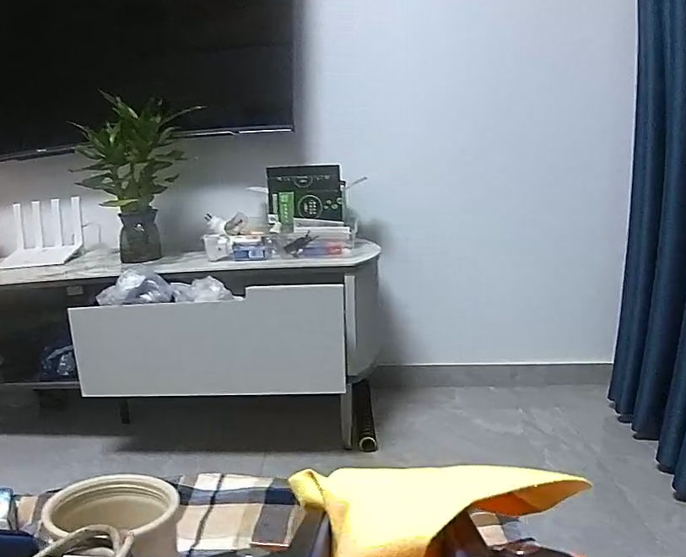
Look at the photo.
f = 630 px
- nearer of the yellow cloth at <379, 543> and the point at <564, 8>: the yellow cloth at <379, 543>
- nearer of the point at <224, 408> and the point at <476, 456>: the point at <476, 456>
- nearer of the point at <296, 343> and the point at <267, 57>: the point at <296, 343>
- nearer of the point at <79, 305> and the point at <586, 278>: the point at <79, 305>
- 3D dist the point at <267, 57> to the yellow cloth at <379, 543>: 151 centimetres
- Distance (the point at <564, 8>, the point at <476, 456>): 114 centimetres
